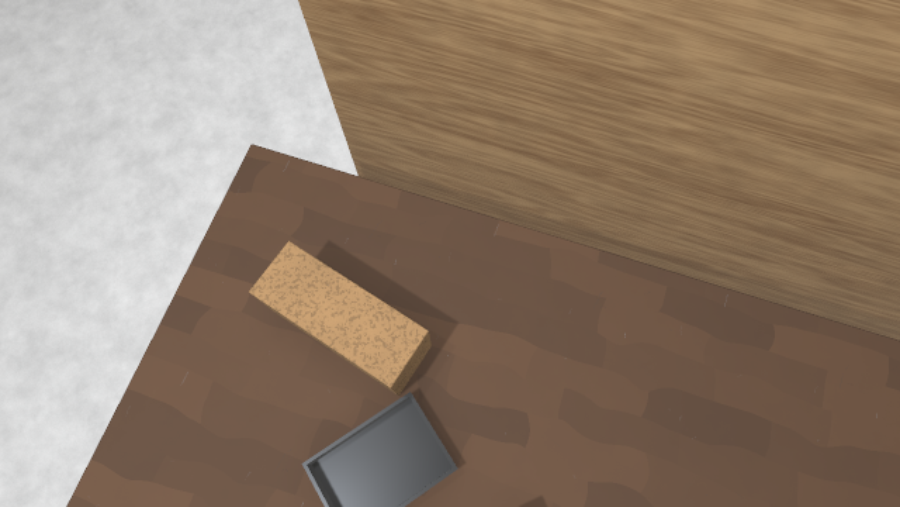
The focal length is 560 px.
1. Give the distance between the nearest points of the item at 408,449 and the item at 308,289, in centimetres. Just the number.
0.6
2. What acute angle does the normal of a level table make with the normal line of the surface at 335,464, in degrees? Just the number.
0
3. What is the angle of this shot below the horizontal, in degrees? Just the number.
71
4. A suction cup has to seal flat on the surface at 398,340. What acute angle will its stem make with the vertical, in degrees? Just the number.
0
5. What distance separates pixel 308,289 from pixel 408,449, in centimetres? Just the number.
20.0
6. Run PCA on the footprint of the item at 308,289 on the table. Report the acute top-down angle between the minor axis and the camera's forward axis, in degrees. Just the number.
33
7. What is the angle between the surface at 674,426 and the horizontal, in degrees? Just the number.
0
